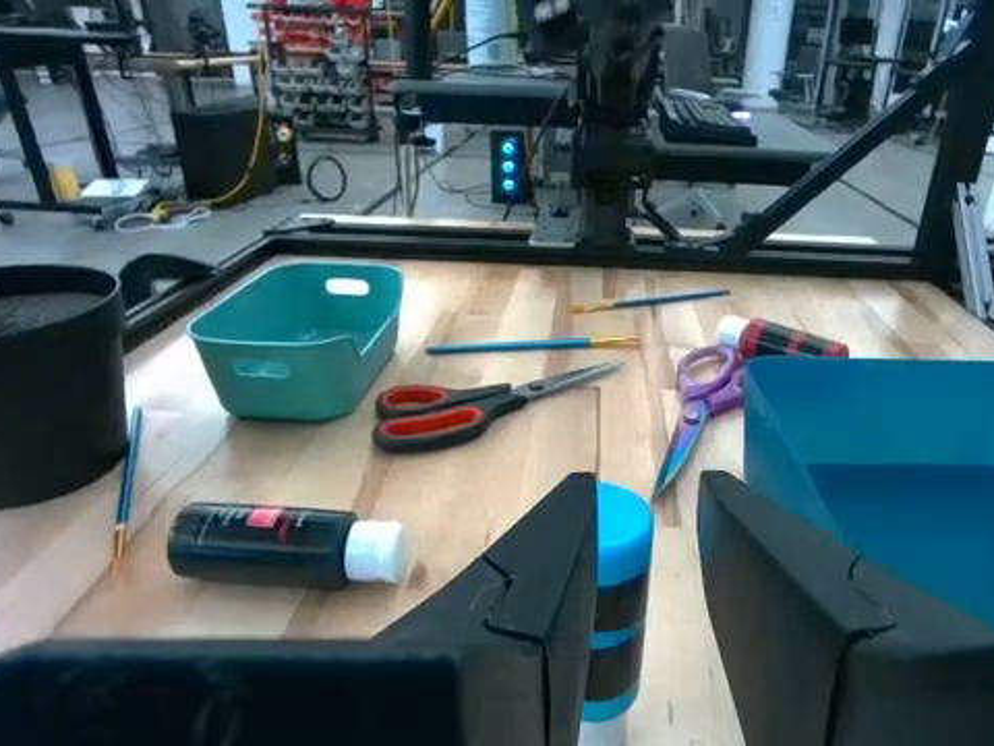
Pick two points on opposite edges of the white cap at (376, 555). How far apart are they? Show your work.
Physical size ~ 2.6 cm
Endpoints: (376, 521), (376, 581)
Size in pixels = 581 - 521 = 60 px
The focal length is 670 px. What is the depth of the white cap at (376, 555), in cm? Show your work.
Depth = focal length * physical size / size in pixels = 670 * 2.6 / 60 = 29.0 cm
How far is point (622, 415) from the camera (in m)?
0.452
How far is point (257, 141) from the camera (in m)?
4.451
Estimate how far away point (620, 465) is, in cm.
39.8
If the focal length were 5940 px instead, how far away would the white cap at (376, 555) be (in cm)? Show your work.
Depth = focal length * physical size / size in pixels = 5940 * 2.6 / 60 = 257.4 cm
